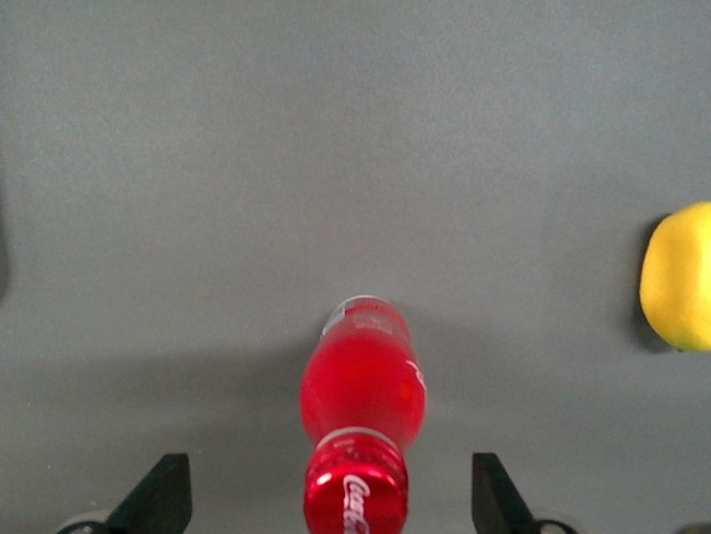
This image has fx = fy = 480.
Question: In the image from the wrist camera, what shift lines the gripper up on the coke bottle at (360, 410), in centimetres?
Answer: Right: 1.1 cm, up: 1.6 cm

